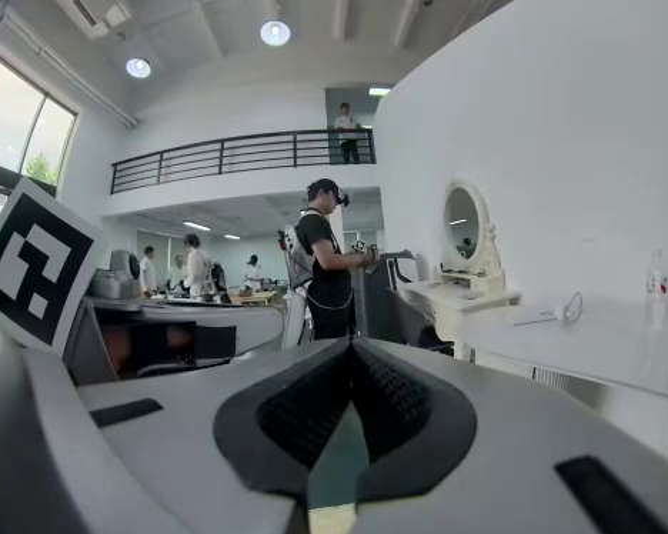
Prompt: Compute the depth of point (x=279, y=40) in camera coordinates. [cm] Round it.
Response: 250 cm

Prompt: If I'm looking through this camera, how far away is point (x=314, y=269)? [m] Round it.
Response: 1.42 m

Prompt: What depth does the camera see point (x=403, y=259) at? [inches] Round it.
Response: 86 in

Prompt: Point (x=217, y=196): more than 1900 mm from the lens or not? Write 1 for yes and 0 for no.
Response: 1

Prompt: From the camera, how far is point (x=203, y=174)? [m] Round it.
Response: 3.65 m

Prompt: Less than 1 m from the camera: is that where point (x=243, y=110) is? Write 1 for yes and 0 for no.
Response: 0

